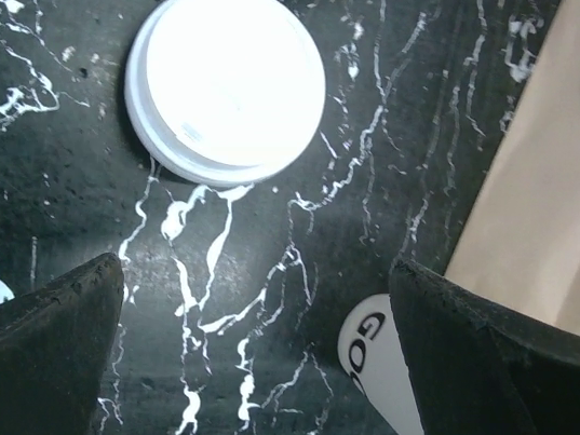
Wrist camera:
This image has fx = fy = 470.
Need to know the nearer one: the spot at column 415, row 180 or the spot at column 129, row 358.
The spot at column 129, row 358
Tell me which of the spot at column 193, row 277 and the spot at column 570, row 271 sits nearer to the lens.
The spot at column 193, row 277
How far does the spot at column 265, row 283 lie from the point of view of this shot?
26.8 centimeters
